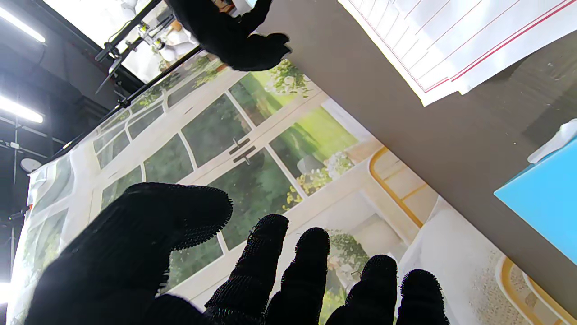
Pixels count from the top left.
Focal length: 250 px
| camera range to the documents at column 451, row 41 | 20.6 cm |
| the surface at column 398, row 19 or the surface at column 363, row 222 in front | The surface at column 398, row 19 |
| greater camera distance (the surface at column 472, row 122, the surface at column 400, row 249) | The surface at column 400, row 249 |
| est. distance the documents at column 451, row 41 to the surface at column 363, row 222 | 34.9 cm |
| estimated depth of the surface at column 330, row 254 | 47.0 cm |
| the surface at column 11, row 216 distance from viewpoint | 210.2 cm |
